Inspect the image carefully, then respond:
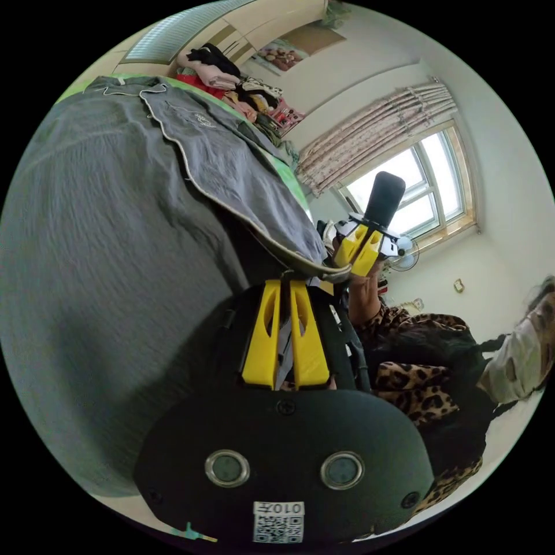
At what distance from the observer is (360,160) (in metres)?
1.35

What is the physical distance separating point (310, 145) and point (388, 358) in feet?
6.54

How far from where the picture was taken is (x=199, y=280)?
130mm

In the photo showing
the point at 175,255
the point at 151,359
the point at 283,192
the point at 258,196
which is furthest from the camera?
the point at 283,192

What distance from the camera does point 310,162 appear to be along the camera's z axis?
1.46 meters

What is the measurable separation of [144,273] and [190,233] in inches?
2.29

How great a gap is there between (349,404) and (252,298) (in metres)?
0.08

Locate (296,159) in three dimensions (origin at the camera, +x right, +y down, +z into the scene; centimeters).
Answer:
(18.9, -136.5, 148.1)

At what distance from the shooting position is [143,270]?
0.312ft

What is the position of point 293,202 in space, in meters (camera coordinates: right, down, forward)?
(0.034, -0.196, 0.363)

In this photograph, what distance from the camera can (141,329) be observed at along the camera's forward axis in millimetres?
83

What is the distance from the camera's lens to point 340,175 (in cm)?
151.9

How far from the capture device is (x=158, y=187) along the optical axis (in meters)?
0.12

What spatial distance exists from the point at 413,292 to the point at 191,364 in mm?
2813

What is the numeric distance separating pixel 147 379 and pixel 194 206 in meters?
0.16

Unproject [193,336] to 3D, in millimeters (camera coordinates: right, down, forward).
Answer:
(-65, 40, 110)

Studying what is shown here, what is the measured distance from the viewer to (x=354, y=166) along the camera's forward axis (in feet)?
4.63

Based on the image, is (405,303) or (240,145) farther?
(405,303)

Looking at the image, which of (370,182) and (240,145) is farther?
(370,182)

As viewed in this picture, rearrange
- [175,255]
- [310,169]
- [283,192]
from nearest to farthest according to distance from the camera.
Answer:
[175,255] → [283,192] → [310,169]

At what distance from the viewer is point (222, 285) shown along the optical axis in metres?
0.15

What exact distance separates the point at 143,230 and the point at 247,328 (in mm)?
117

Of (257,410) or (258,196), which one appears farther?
(258,196)
